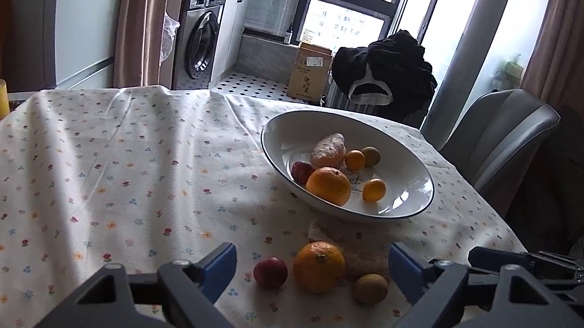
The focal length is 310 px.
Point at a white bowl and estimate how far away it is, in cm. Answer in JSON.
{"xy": [289, 138], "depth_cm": 36.7}
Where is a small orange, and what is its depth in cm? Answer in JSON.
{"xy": [319, 263], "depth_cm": 21.5}
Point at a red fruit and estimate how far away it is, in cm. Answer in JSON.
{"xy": [270, 272], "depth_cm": 20.8}
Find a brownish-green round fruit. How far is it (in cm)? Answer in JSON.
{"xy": [370, 289], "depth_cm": 22.2}
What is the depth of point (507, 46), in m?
1.08
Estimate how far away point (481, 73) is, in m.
1.15
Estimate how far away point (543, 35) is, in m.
0.88
